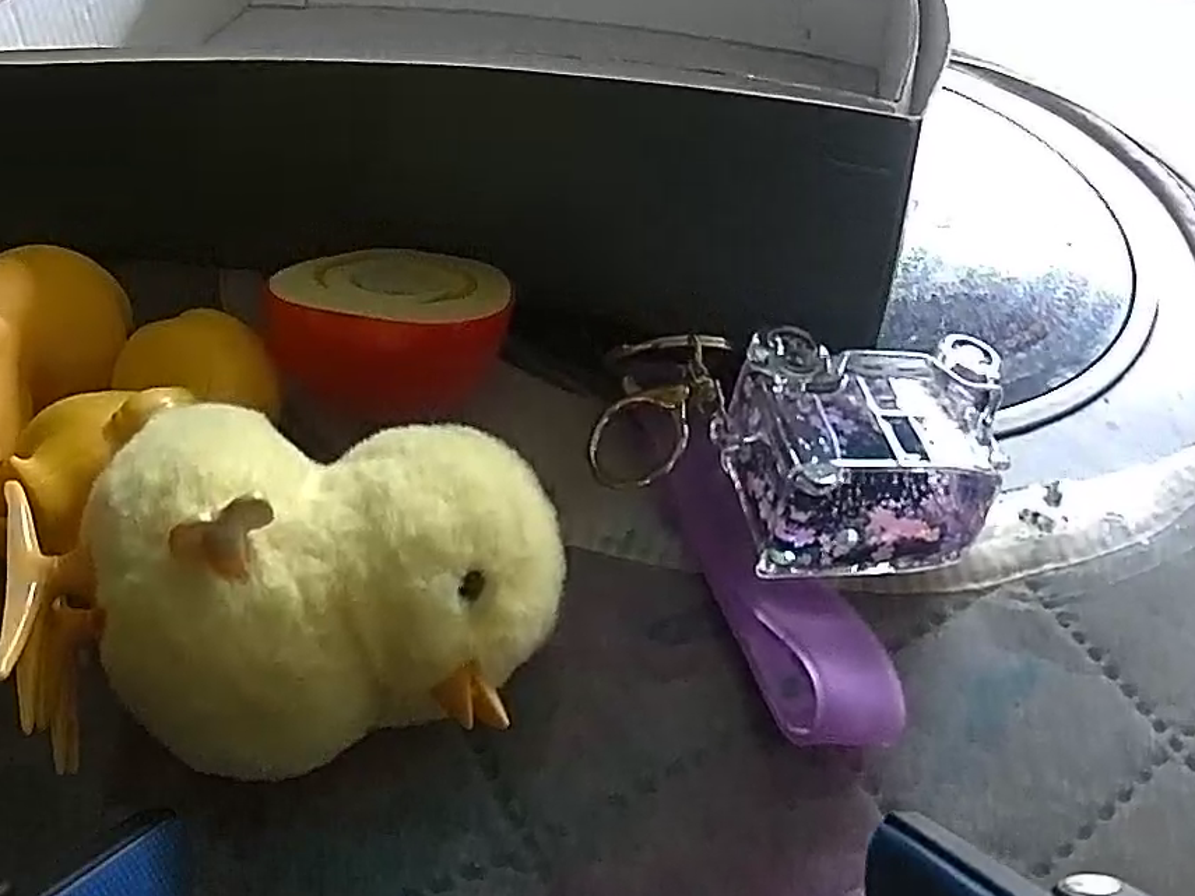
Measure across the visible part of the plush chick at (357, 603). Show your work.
Real size ≈ 8.7 cm
Endpoints: (9, 564), (555, 626)
Size in the image = √((555 − 9)² + (626 − 564)²) = 550 px
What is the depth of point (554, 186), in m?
0.223
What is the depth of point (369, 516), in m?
0.148
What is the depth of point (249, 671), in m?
0.141
